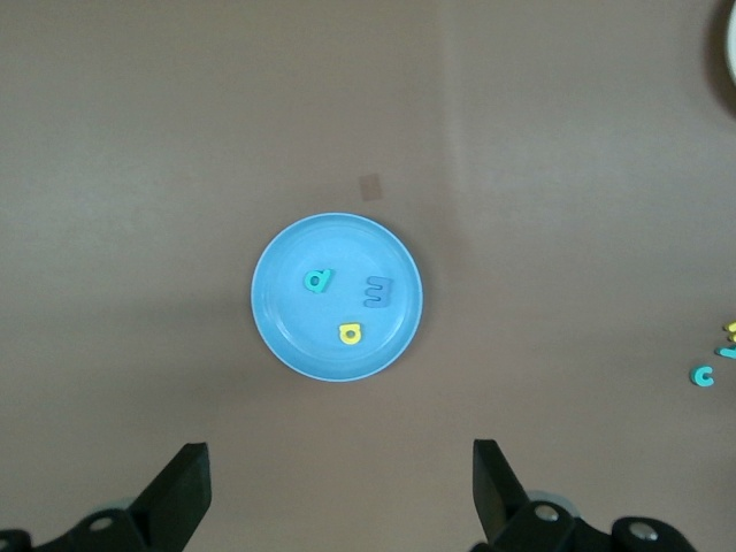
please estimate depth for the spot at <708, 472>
About 55.7 cm.

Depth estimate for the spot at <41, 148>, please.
About 52.7 cm.

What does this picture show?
A blue plate holding three colorful letter-shaped pieces sits on a plain brownish-grey surface, with dark gripper fingers at the bottom and a few more small pieces at the right edge.

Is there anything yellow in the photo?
Yes, there is something yellow in view.

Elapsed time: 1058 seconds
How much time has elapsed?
The elapsed time is 1058 seconds.

